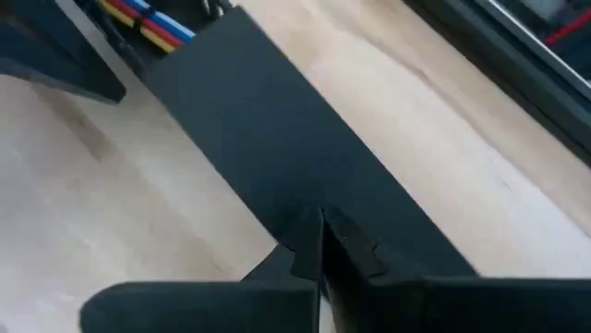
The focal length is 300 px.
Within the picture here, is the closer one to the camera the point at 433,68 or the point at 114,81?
the point at 114,81

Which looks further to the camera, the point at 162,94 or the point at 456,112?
the point at 456,112

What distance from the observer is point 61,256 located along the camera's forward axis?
0.502 feet

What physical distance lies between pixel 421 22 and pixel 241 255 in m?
0.183

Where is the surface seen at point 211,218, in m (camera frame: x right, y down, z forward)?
(-0.044, 0.027, 0.161)

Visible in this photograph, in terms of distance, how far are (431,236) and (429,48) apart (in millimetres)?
134

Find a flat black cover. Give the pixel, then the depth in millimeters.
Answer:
(296, 158), 109 millimeters

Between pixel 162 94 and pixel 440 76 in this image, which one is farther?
pixel 440 76

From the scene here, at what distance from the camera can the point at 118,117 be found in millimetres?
171

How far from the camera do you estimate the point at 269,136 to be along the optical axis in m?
0.110

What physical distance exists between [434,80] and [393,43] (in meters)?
0.035

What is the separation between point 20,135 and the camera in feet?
0.547

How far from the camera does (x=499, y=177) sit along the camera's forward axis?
173mm

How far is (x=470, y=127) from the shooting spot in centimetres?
17.9

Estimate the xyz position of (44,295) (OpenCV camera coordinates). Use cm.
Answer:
(-12.5, 6.4, 14.9)

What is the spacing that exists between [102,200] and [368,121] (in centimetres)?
15.5

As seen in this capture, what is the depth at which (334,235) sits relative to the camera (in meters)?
0.081

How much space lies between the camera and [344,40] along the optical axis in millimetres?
189
